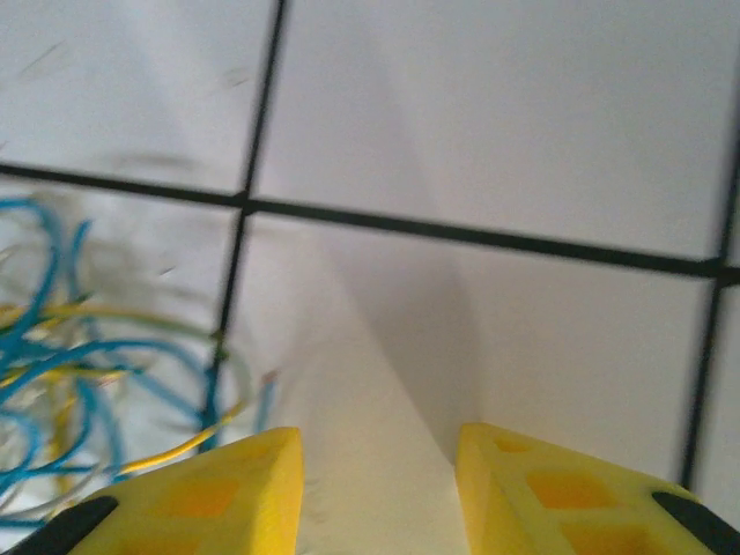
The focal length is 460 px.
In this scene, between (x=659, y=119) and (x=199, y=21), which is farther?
(x=199, y=21)

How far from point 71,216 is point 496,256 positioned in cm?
10.7

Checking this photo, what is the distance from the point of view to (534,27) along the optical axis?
95 mm

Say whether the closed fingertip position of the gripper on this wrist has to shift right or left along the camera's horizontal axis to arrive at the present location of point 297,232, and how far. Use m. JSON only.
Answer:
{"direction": "left", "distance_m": 0.018}

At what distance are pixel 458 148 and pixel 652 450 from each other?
0.234ft

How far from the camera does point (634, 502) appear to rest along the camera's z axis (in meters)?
0.06

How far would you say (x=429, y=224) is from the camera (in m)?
0.10

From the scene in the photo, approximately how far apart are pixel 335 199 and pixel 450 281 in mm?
31

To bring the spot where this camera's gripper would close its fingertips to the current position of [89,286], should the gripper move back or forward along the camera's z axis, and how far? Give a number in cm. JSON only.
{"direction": "forward", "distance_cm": 2.2}

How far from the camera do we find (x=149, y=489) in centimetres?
6.7

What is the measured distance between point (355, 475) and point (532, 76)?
0.304 ft

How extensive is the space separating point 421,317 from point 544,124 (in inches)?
1.87

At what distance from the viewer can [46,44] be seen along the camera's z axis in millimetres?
121

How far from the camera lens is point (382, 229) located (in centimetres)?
10.0

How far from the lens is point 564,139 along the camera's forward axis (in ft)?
0.30

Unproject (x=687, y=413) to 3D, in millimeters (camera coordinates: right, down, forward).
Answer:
(61, 25, 86)

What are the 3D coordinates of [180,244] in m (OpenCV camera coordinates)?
(-0.046, -0.009, 0.110)

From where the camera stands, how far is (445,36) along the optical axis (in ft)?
0.33

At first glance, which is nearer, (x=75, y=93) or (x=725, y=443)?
(x=725, y=443)

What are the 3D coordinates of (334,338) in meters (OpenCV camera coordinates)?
(-0.008, 0.012, 0.101)

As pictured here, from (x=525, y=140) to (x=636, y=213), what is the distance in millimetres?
26

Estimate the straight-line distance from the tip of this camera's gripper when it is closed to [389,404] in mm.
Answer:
10

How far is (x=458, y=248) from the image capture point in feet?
0.32

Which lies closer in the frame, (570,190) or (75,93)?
(570,190)

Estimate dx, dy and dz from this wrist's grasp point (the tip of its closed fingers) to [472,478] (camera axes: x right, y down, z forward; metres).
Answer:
(0.017, 0.002, -0.009)
